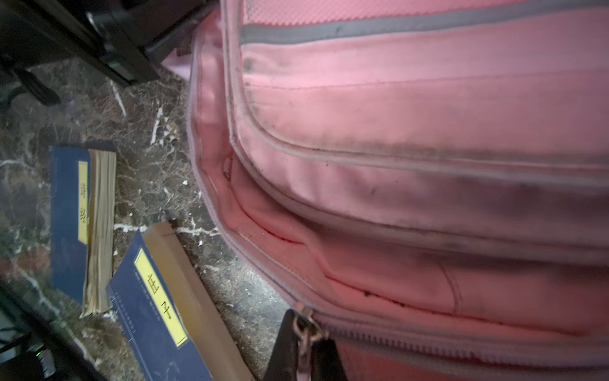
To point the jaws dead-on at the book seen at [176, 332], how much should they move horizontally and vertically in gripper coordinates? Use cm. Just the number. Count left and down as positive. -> +11.8, +11.0
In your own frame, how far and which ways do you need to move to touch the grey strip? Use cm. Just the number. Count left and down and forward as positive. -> -1.8, -10.7, +5.1
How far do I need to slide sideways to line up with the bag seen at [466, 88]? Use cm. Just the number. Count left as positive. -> -6.3
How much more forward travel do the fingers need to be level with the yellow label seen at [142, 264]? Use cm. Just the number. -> 10.3
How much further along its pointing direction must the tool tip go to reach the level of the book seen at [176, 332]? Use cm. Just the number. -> 6.6
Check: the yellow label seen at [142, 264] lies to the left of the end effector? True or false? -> true
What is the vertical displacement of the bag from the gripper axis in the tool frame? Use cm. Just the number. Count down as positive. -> -8.6
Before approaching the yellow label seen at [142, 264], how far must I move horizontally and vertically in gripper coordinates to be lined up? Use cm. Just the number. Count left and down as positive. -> +15.8, +6.4
